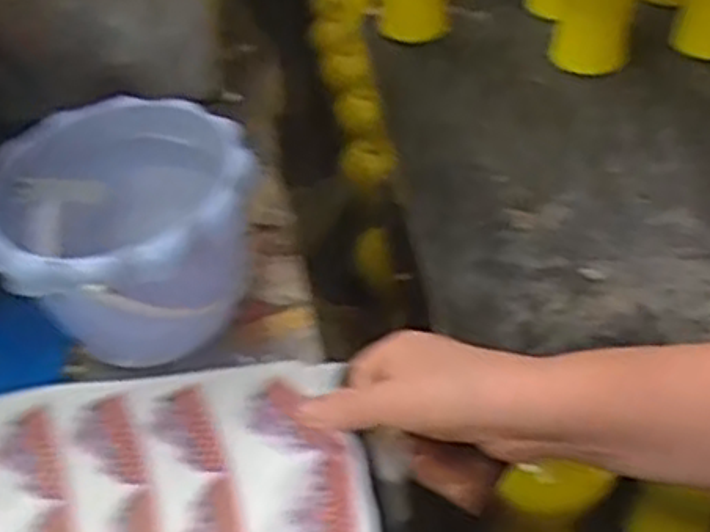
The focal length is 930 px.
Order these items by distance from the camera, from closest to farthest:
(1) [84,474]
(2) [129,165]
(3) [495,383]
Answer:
1. (3) [495,383]
2. (1) [84,474]
3. (2) [129,165]

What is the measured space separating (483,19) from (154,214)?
559 millimetres

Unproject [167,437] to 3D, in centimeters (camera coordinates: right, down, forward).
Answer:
(-10.6, 9.7, 52.5)

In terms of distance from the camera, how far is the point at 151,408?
538 mm

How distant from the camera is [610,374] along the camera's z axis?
0.439 metres

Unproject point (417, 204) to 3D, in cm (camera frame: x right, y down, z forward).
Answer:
(4.9, -4.9, 73.4)

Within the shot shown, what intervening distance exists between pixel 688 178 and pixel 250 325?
0.405 meters

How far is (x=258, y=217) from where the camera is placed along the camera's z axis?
670 millimetres

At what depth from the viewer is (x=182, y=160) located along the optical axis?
0.584 metres

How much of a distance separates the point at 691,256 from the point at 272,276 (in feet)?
1.062

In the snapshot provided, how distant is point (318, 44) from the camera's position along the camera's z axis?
65.78 inches

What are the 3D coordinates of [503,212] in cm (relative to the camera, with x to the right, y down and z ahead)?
(12.0, -4.3, 75.2)

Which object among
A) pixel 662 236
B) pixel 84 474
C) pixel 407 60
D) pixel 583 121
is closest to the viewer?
pixel 84 474

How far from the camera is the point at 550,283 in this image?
69.6 cm

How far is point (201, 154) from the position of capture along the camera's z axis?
0.579m

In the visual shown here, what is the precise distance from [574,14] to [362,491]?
26.46 inches

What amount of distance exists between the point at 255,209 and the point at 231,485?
23.1cm

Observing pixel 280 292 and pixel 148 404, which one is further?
pixel 280 292

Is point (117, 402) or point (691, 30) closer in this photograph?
point (117, 402)

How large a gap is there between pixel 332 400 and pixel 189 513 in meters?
0.097

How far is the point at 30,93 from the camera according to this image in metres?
0.748

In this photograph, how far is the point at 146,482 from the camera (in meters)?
0.505
